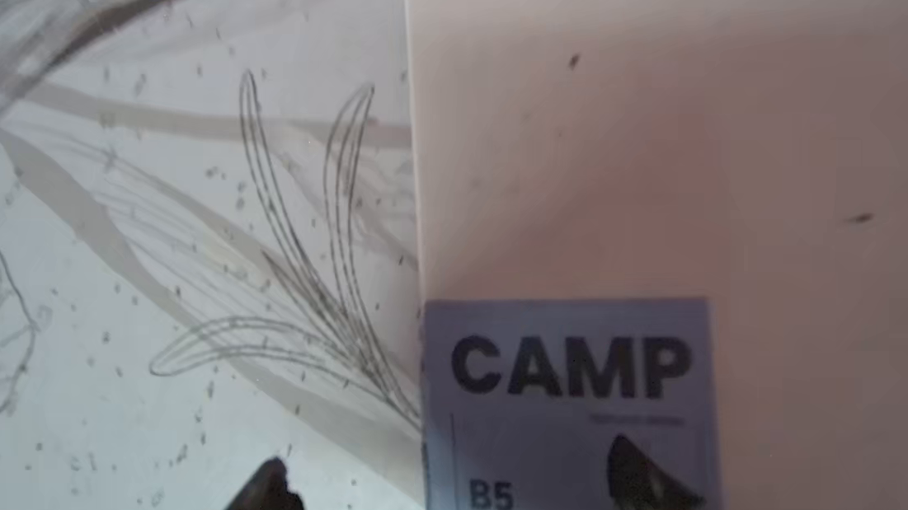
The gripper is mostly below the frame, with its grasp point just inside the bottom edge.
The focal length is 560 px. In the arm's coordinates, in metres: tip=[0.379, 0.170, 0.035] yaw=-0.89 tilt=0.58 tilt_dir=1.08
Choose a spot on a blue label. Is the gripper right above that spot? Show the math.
Blue label: at (567, 428)
Spot straight below the gripper: (480, 447)
Gap right in the picture ≈ 0.017 m
Gap up in the picture ≈ 0.004 m
Picture right, in the arm's axes = (cos(yaw), sin(yaw)) = (cos(-0.89), sin(-0.89)) = (0.629, -0.777)
Picture up, in the arm's axes = (-sin(yaw), cos(yaw)) = (0.777, 0.629)
Move = gap right · picture right + gap up · picture up = 0.017 · (0.629, -0.777) + 0.004 · (0.777, 0.629) = (0.014, -0.011) m
Target = tip + move = (0.379, 0.170) + (0.014, -0.011) = (0.393, 0.159) m
Length of the move = √(0.014² + (-0.011)²) = 0.018 m
Lined up (within 0.02 m)? 0.018 < 0.02, so yes
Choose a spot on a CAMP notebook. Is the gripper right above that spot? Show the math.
CAMP notebook: at (789, 33)
Spot straight below the gripper: (480, 447)
Gap right in the picture ≈ 0.059 m
Gap up in the picture ≈ 0.077 m
Picture right, in the arm's axes = (cos(yaw), sin(yaw)) = (cos(-0.89), sin(-0.89)) = (0.629, -0.777)
Picture up, in the arm's axes = (-sin(yaw), cos(yaw)) = (0.777, 0.629)
Move = gap right · picture right + gap up · picture up = 0.059 · (0.629, -0.777) + 0.077 · (0.777, 0.629) = (0.097, 0.003) m
Target = tip + move = (0.379, 0.170) + (0.097, 0.003) = (0.476, 0.173) m
Length of the move = √(0.097² + 0.003²) = 0.097 m
Lined up (within 0.02 m)? 0.097 ≥ 0.02, so no
